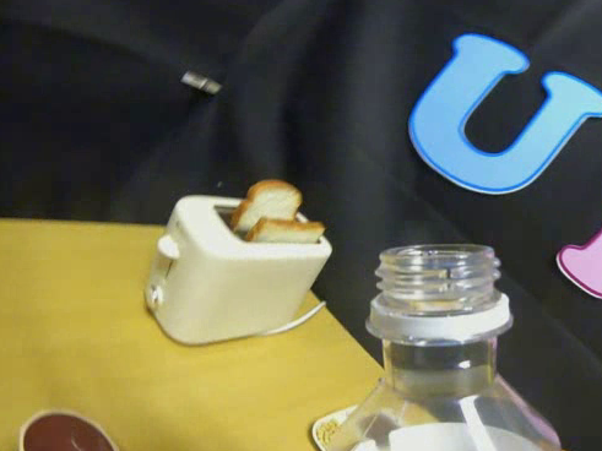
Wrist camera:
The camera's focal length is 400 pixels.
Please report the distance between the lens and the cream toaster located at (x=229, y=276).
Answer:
Approximately 44.6cm.
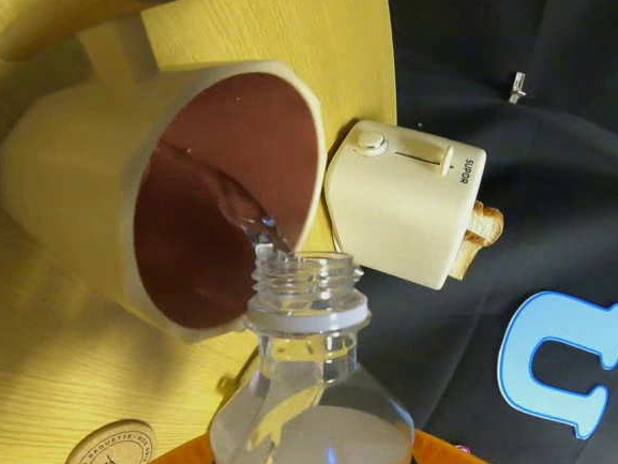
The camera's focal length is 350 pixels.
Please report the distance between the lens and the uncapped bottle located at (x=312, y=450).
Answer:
Approximately 7.4cm.
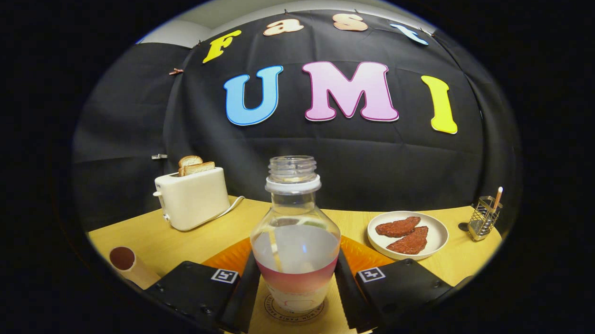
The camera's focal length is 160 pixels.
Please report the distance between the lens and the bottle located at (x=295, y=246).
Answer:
Approximately 8.1cm.
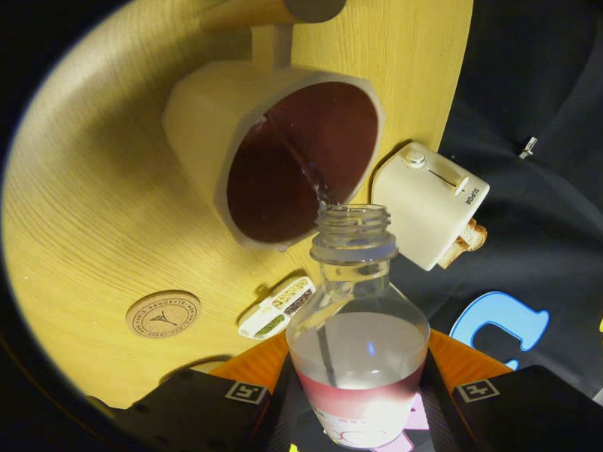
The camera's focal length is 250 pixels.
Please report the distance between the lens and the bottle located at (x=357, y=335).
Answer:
Approximately 8.3cm.
